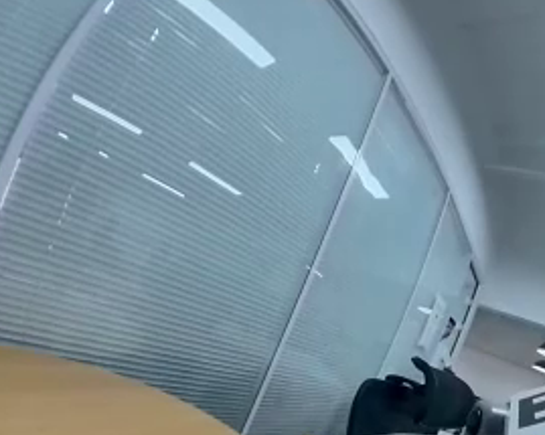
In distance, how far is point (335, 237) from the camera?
138.1 centimetres

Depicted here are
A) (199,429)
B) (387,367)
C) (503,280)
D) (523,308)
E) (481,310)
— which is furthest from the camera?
(481,310)

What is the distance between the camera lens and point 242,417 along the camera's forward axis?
1.101 meters

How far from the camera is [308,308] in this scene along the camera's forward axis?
4.279 ft

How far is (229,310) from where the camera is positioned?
3.439 ft

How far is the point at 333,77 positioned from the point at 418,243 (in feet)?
3.870

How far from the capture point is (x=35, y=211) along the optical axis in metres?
0.670

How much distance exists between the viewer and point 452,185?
2161mm

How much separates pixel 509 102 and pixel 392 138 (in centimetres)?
162.5

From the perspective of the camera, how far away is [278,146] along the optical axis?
115.1 centimetres

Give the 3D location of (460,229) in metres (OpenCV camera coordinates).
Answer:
(1.591, 0.017, 2.460)

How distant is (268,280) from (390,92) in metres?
1.167

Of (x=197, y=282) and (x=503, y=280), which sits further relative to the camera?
(x=503, y=280)

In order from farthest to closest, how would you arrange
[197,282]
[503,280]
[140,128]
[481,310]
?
1. [481,310]
2. [503,280]
3. [197,282]
4. [140,128]

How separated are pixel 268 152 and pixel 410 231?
1147mm

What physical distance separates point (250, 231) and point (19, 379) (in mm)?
816

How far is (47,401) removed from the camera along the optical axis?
0.435 meters

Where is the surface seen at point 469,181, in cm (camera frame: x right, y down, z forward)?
(157.9, -38.3, 238.8)

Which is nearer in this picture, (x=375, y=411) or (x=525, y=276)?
(x=375, y=411)

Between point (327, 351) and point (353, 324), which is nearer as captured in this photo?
point (327, 351)

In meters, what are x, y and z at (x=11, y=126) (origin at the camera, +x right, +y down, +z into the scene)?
(-0.596, -0.262, 0.625)

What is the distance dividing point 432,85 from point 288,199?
4.539 ft

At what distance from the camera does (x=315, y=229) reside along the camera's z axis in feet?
4.256
